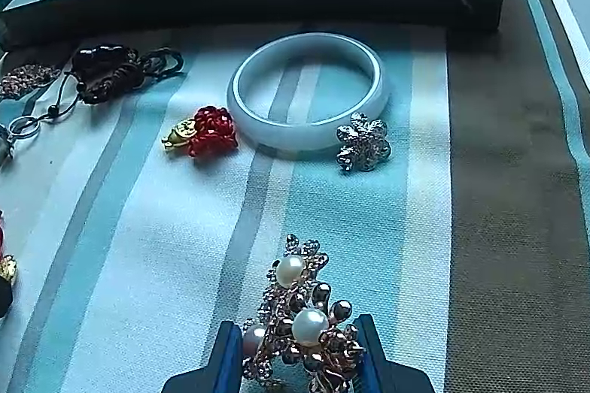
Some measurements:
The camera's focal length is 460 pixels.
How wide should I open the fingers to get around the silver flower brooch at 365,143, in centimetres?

Maybe 1.9 centimetres.

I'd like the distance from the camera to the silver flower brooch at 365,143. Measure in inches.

About 6.5 inches from the camera.

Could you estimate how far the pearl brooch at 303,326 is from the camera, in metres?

Approximately 0.107 metres.

